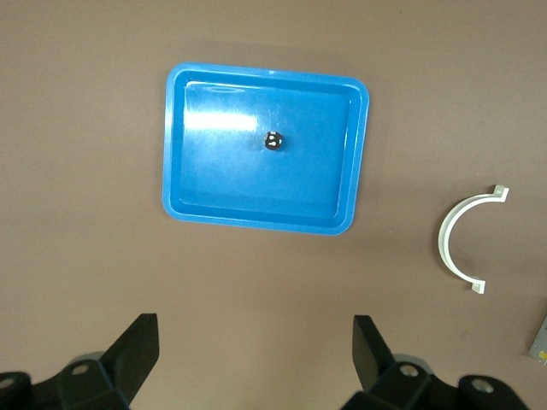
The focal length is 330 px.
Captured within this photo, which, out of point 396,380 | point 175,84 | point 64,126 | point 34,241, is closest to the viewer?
point 396,380

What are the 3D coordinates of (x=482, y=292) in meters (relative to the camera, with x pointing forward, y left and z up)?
(0.598, -0.375, -0.153)

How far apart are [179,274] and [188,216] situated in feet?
0.409

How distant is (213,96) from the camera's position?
0.567 m

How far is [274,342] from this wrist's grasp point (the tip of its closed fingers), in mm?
527

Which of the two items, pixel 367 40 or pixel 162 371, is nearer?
pixel 367 40

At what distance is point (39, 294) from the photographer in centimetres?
64.0

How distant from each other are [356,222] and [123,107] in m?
0.460

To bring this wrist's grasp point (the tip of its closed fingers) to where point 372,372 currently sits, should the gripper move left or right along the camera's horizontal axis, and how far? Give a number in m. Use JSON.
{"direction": "right", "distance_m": 0.045}

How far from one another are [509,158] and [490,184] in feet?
0.177

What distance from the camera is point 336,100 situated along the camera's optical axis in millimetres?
566

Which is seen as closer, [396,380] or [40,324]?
[396,380]

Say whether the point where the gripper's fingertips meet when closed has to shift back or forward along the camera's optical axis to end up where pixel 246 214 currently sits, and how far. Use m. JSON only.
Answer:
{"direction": "forward", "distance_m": 0.429}

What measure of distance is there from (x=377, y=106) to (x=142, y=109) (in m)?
0.406

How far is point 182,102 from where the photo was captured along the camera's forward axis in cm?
56.6

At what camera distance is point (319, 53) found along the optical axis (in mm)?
553

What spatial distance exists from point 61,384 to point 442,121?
2.040 ft

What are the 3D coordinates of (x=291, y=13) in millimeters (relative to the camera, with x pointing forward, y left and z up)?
(541, -26, 322)

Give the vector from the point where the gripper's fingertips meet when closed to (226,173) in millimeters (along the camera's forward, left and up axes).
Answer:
(427, 77, 124)

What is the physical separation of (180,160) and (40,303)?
0.404 meters

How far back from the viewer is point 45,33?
0.553 m

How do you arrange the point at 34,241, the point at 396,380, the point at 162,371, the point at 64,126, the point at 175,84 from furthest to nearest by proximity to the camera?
the point at 162,371, the point at 34,241, the point at 64,126, the point at 175,84, the point at 396,380

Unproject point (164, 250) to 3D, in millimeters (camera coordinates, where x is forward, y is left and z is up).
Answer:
(619, 209, -79)

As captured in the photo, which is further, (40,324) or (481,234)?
(40,324)

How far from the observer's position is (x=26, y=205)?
0.607 metres

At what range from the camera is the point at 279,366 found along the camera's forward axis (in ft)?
2.168

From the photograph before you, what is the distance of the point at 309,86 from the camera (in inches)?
21.54
